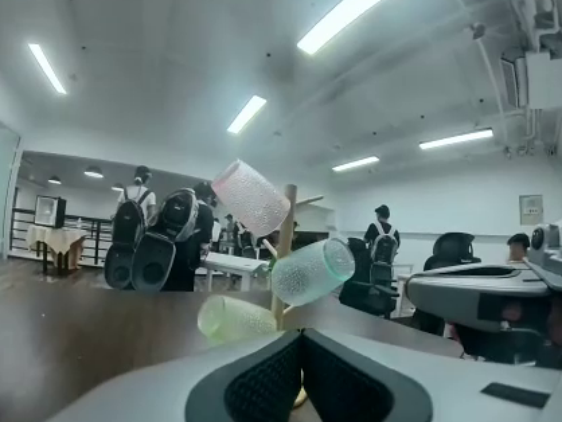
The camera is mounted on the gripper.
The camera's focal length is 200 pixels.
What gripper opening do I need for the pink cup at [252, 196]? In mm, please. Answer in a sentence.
For the pink cup at [252, 196], the width is 66 mm.
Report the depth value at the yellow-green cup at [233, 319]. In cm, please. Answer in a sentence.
The range from the camera to the yellow-green cup at [233, 319] is 24.3 cm.
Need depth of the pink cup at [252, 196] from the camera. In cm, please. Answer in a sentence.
From where the picture was taken, the pink cup at [252, 196] is about 26.1 cm away.
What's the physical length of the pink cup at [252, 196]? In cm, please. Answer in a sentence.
The span of the pink cup at [252, 196] along its longest direction is 10.5 cm.
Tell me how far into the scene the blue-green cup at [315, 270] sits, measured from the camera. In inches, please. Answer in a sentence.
The blue-green cup at [315, 270] appears at a camera distance of 9.8 in.
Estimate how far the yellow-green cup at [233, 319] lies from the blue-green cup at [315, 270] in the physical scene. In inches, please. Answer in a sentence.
The distance separating the blue-green cup at [315, 270] and the yellow-green cup at [233, 319] is roughly 4.8 in.
